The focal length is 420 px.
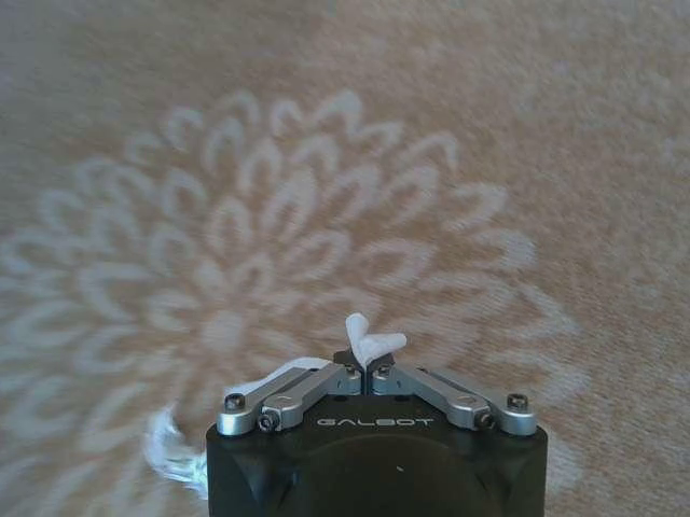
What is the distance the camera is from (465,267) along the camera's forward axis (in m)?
0.29

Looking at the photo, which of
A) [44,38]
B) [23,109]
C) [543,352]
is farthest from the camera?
[44,38]

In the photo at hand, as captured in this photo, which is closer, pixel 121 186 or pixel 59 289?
pixel 59 289

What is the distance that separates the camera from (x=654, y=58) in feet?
1.15

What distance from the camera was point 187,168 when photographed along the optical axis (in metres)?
0.36

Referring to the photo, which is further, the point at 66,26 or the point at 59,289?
the point at 66,26

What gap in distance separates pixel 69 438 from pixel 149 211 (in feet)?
0.57

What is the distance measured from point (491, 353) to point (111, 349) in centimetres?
25.9

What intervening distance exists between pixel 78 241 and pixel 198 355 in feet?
0.49

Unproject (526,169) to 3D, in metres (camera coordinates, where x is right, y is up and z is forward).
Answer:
(0.142, 0.070, 0.321)

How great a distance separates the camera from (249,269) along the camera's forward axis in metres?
0.31

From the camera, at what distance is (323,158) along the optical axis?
1.146 feet

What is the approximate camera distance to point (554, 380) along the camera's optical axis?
254mm

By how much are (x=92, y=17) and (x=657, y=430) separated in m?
0.63

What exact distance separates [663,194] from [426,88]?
0.653 ft

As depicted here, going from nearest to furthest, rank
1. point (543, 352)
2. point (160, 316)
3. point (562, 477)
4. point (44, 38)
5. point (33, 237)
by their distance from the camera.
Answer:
1. point (562, 477)
2. point (543, 352)
3. point (160, 316)
4. point (33, 237)
5. point (44, 38)

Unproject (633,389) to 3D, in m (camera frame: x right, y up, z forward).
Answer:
(0.173, -0.076, 0.247)

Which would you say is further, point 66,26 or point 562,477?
point 66,26

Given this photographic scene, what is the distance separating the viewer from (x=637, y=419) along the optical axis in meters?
0.24

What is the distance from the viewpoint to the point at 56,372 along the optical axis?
0.964 feet

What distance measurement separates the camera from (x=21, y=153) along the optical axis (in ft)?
1.28

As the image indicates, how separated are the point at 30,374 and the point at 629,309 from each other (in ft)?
1.33

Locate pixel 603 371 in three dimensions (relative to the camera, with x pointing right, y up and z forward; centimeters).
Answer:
(15.9, -6.6, 25.3)
